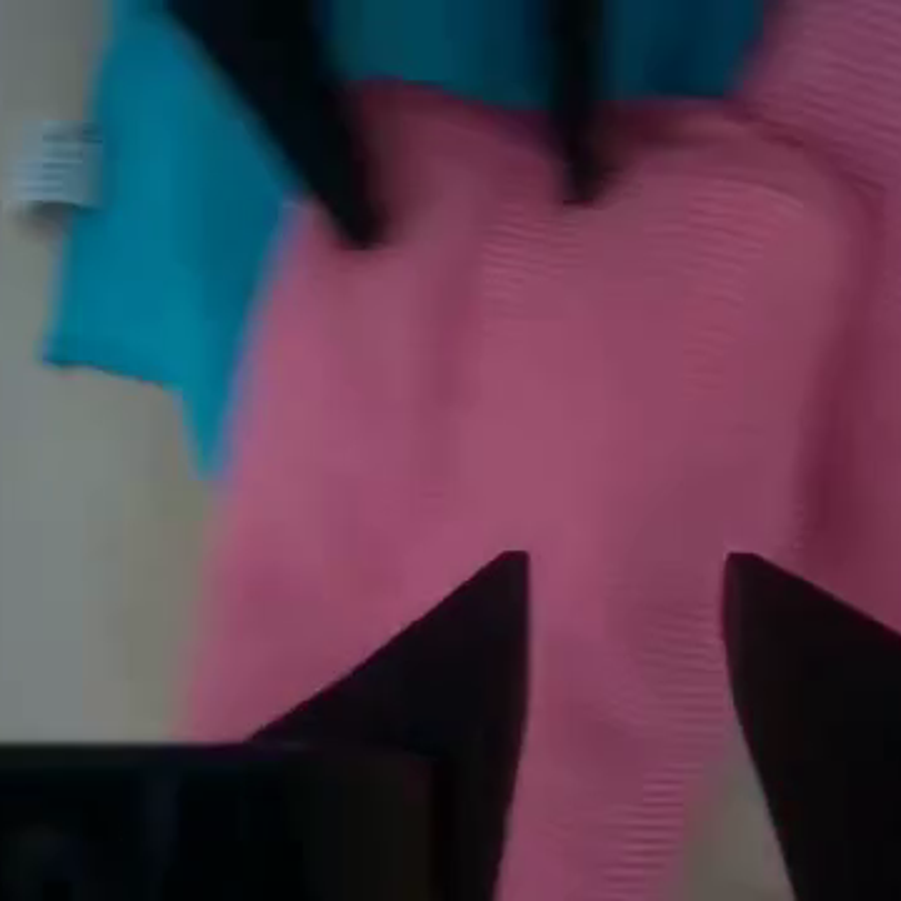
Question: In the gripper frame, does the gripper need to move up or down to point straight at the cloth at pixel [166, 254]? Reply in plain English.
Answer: It's up in the gripper's frame.

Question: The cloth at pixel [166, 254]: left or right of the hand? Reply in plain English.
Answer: Hmm, left.

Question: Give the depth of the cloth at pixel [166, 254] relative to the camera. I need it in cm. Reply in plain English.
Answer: About 17 cm.

